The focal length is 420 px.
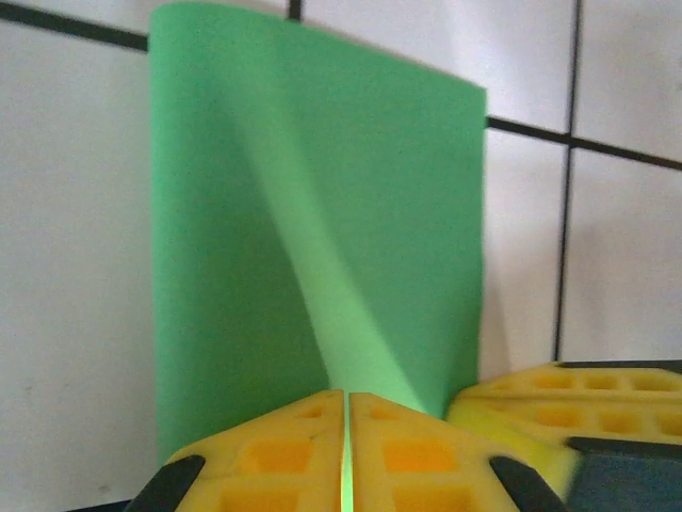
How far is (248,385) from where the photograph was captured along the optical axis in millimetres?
97

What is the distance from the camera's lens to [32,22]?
81 millimetres

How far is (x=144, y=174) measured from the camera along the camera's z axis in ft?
0.294

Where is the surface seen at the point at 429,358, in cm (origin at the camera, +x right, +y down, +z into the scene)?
(2.6, 2.9, 12.2)

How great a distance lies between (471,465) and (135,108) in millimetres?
92

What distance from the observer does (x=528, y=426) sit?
0.333ft

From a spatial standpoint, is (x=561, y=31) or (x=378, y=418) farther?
(x=561, y=31)

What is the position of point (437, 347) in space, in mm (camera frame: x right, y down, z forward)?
(29, 26, 123)

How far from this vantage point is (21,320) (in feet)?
0.268

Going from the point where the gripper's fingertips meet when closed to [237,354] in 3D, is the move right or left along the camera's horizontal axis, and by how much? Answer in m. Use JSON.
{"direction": "left", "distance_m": 0.025}

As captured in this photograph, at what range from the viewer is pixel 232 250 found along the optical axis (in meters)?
0.095

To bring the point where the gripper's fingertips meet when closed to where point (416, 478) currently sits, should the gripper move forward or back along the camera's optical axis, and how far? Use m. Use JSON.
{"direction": "back", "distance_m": 0.034}

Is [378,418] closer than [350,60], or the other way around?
[378,418]

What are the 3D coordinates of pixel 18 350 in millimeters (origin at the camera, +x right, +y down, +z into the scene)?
(-63, 18, 82)

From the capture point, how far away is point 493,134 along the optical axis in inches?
5.07

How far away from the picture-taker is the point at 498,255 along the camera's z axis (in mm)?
132

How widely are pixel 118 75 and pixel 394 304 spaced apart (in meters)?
0.084

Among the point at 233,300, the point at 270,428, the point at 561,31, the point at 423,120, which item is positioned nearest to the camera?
the point at 270,428

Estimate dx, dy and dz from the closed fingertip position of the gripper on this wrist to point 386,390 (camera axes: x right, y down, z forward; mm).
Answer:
(12, 2, 22)

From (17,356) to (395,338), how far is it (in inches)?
3.38

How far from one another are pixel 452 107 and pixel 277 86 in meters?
0.053

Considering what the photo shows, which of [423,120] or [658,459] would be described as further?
[423,120]

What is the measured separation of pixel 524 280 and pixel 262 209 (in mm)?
89

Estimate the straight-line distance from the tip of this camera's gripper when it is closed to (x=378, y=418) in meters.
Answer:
0.018

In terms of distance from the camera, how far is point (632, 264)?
0.160 m

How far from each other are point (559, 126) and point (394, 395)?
0.341ft

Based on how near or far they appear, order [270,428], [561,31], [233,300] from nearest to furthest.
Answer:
[270,428] → [233,300] → [561,31]
